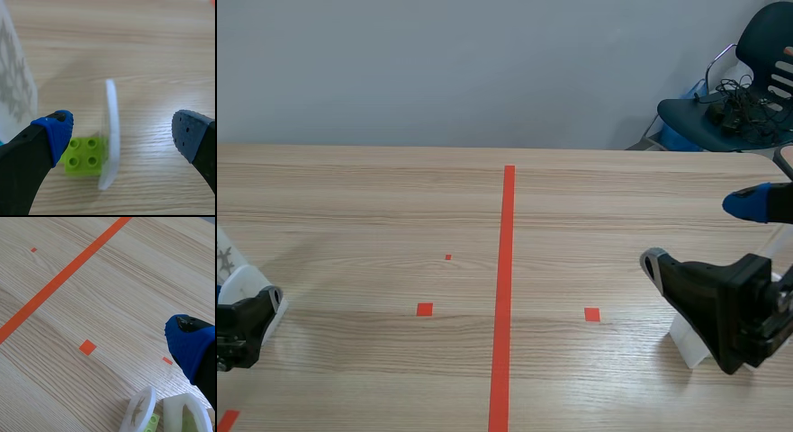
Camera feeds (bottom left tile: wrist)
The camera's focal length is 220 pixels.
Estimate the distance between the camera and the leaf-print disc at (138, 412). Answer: Around 239 mm
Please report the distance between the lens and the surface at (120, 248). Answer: Around 420 mm
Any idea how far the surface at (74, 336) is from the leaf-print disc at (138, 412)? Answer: Around 149 mm
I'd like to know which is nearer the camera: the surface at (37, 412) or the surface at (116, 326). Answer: The surface at (37, 412)
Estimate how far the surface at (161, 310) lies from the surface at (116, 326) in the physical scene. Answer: Around 84 mm
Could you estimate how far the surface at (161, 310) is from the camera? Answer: Around 371 mm
